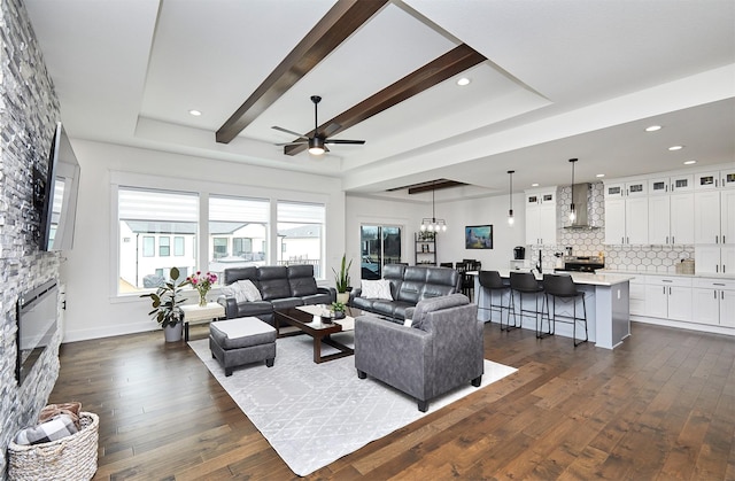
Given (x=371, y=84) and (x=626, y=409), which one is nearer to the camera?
(x=626, y=409)

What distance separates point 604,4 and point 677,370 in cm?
398

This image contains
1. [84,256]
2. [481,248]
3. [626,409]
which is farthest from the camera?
[481,248]

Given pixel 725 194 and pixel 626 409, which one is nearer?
pixel 626 409

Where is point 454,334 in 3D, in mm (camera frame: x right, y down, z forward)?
(808, 878, 3170)

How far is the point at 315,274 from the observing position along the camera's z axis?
7.86 metres

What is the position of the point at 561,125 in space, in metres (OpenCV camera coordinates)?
(2.36, -1.40, 4.15)

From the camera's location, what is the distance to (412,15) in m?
2.75

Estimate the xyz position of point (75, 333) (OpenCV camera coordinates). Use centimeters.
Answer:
(-434, 138, 505)

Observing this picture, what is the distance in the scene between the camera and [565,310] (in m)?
5.33

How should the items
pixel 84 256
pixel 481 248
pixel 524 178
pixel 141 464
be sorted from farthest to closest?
pixel 481 248 → pixel 524 178 → pixel 84 256 → pixel 141 464

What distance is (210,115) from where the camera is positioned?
5.04 m

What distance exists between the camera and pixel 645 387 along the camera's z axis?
3.44 m

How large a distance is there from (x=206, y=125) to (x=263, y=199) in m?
1.87

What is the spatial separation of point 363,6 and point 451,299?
2.57 metres

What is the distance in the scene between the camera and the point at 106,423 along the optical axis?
110 inches

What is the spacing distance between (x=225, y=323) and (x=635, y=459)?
4.19 metres

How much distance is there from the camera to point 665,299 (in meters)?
5.93

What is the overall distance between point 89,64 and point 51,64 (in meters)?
0.29

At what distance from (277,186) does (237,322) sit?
138 inches

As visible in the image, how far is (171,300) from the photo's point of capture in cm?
542

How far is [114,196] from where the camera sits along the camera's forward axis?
538 cm
